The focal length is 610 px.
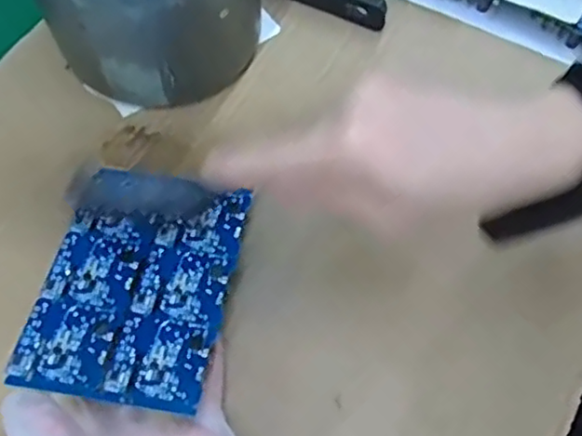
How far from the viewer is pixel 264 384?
32.1 centimetres

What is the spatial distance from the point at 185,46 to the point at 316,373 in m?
0.199

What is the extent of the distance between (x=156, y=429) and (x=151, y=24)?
0.210m

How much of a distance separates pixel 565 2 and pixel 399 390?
0.288m

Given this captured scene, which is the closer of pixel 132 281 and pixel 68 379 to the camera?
pixel 68 379

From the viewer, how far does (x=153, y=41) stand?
0.348 m

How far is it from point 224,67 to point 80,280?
0.163 m

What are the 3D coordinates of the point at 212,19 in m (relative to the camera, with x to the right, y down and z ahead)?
(-0.045, -0.113, 0.355)

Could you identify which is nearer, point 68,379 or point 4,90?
point 68,379

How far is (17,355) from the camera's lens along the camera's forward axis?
11.91 inches

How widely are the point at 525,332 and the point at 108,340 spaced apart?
0.219m

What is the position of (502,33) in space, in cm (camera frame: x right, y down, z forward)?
(15.3, -13.4, 44.6)

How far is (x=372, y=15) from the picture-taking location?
425mm

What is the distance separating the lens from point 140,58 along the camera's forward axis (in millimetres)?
359

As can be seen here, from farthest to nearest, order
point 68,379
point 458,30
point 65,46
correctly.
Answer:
point 458,30
point 65,46
point 68,379

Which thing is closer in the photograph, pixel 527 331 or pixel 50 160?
pixel 527 331

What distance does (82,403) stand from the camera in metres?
0.292

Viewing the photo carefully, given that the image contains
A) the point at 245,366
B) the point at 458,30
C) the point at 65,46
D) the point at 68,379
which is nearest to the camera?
the point at 68,379

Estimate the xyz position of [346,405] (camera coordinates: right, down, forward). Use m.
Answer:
(0.029, 0.099, 0.318)

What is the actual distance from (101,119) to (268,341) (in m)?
0.189

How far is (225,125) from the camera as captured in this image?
0.399 metres

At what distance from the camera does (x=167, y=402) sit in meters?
0.288

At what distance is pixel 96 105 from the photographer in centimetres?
40.8
